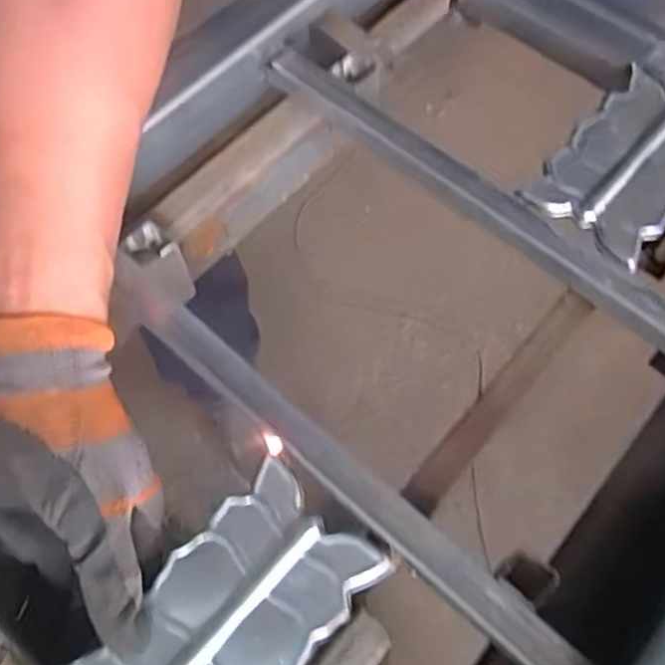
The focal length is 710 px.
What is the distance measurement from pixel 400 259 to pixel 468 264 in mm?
134

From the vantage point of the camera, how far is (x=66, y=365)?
0.317 metres

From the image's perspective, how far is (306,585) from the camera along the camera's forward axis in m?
0.332

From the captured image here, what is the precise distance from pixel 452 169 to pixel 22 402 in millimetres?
273

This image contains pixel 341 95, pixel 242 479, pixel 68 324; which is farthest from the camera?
pixel 341 95

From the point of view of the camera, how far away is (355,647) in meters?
0.319

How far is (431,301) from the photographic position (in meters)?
1.372

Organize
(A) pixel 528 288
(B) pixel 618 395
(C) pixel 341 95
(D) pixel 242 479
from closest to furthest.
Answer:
(D) pixel 242 479
(C) pixel 341 95
(B) pixel 618 395
(A) pixel 528 288

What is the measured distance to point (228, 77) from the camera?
454 millimetres

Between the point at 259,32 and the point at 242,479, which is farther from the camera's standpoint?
the point at 259,32

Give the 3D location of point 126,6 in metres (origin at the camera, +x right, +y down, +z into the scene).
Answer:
(-0.096, -0.153, 0.324)

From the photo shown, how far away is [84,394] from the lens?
31.8cm

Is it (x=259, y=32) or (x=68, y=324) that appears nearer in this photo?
(x=68, y=324)

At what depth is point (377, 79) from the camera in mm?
468

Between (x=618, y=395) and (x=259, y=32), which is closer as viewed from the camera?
(x=259, y=32)

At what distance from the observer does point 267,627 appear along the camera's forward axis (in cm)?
32.5

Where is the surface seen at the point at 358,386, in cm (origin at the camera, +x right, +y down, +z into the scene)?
(4.9, 10.0, 132.1)

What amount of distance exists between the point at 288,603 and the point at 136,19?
0.283 m

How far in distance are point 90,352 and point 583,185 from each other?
300 millimetres

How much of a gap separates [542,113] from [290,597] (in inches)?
49.28

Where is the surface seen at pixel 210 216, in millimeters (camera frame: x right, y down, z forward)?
(-80, -76, 458)

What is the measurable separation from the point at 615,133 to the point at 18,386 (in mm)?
406

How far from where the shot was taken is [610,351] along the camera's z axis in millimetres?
1077
